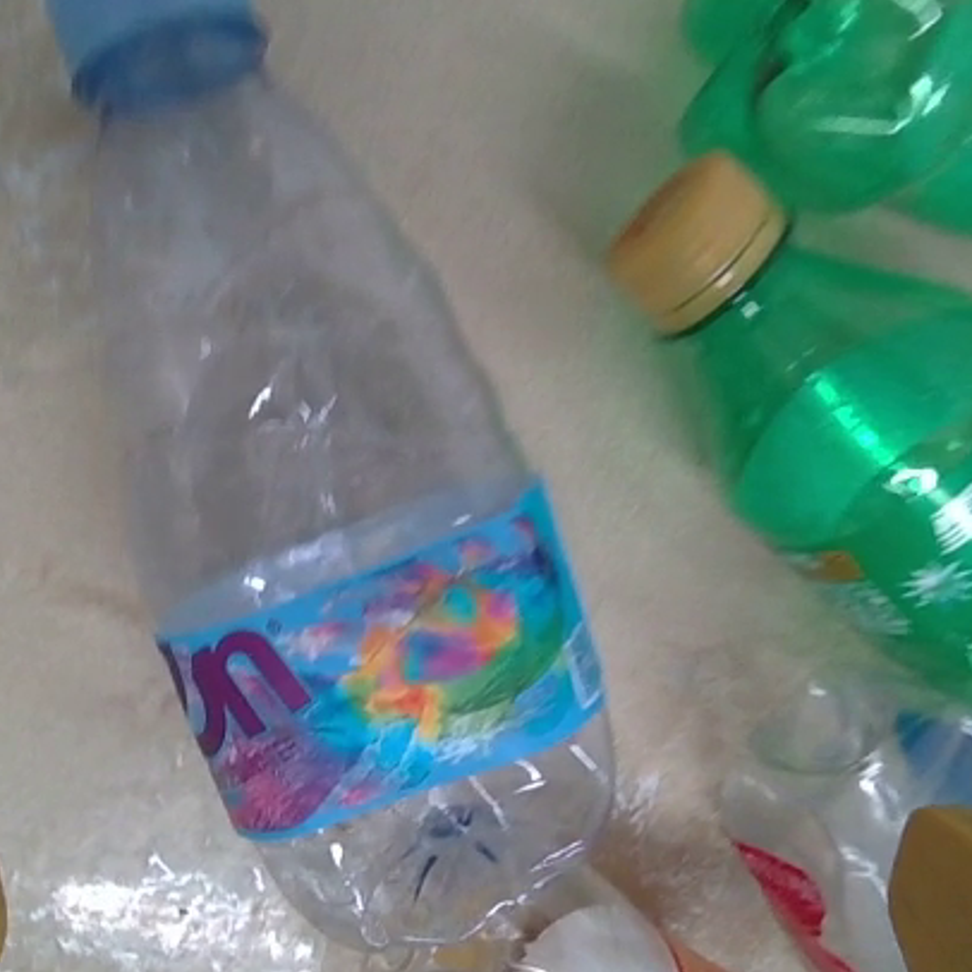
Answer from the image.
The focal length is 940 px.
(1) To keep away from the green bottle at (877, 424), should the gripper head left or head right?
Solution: left
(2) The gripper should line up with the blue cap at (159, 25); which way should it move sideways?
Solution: left
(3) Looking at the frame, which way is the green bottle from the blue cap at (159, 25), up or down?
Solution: down
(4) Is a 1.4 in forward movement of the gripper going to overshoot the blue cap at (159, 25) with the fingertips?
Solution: No
